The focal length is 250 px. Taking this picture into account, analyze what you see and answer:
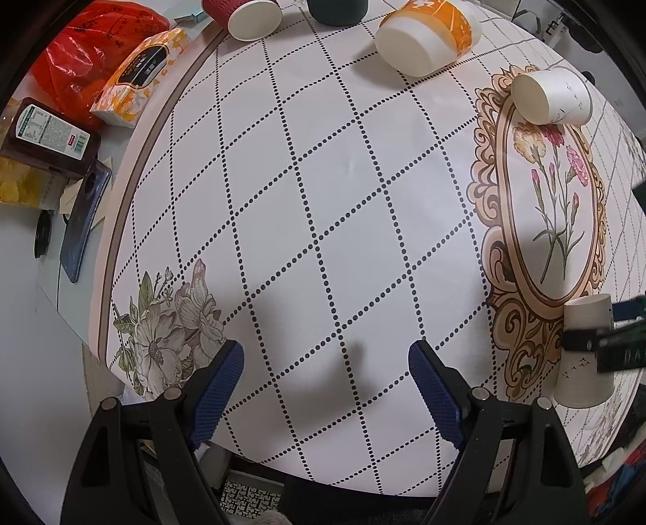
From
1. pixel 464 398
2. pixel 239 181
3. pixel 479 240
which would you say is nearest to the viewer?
pixel 464 398

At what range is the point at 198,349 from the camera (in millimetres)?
201

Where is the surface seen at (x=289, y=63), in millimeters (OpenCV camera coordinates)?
(-39, -232, 197)

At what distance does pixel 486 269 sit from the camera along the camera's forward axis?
17.7 centimetres

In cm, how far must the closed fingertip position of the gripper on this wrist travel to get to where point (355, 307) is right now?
6.2

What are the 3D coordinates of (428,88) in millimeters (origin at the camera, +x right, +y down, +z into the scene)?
(106, -188, 182)

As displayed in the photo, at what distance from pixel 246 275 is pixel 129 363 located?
7.78 inches

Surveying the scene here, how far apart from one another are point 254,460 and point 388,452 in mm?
134

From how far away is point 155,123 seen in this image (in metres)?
0.213

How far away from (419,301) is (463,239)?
0.064 metres

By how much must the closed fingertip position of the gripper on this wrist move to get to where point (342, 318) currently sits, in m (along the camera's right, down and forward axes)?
(0.014, 0.000, 0.057)

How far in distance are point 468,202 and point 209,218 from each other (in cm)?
22.9

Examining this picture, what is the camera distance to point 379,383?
0.600 ft

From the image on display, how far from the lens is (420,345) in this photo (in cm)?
10.7

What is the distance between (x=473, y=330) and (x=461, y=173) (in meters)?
0.135

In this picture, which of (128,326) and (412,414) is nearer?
(412,414)

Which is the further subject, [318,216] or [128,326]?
[128,326]

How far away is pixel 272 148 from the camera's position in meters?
0.197

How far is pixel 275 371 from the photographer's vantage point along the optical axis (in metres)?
0.192

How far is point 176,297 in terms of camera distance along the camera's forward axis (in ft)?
0.666

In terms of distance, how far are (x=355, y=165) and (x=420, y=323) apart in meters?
0.138

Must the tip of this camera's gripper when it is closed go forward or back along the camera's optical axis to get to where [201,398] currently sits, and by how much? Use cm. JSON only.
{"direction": "back", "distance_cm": 6.1}

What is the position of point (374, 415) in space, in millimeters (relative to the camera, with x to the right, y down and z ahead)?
(42, 121, 182)

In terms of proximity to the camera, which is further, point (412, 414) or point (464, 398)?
point (412, 414)

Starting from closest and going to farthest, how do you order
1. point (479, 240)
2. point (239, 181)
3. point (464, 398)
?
point (464, 398), point (479, 240), point (239, 181)

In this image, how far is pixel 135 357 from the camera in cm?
21.0

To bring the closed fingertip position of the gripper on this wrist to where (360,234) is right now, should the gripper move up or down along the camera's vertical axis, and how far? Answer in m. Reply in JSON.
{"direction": "up", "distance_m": 0.065}
